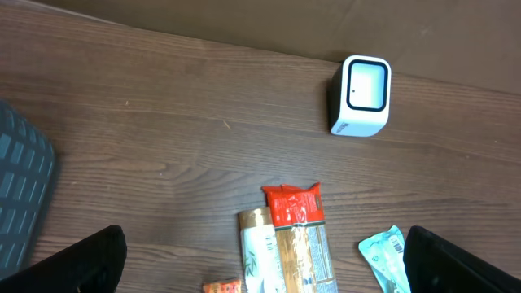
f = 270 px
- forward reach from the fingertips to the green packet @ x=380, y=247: 0.247 m
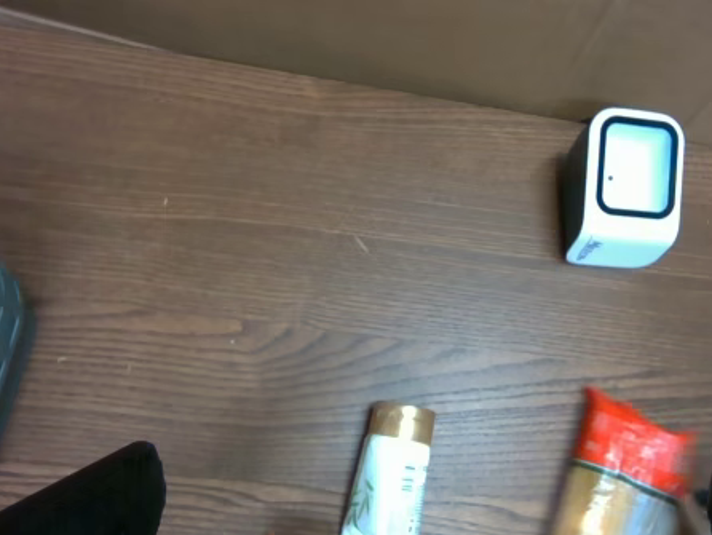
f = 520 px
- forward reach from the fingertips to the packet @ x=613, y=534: 0.208 m
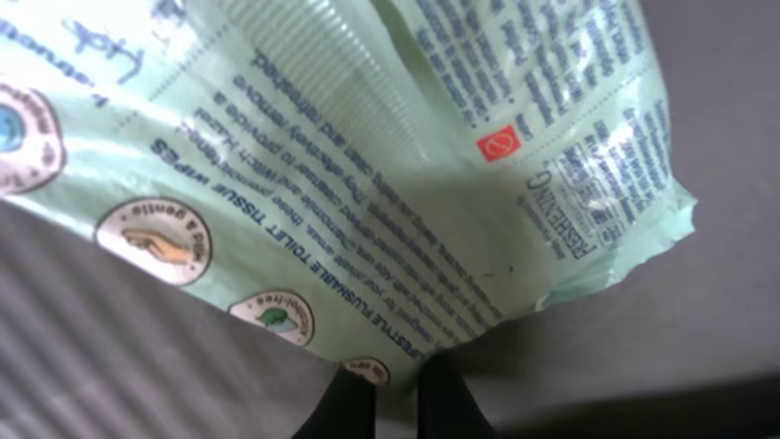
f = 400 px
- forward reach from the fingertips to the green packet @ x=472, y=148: 0.005 m
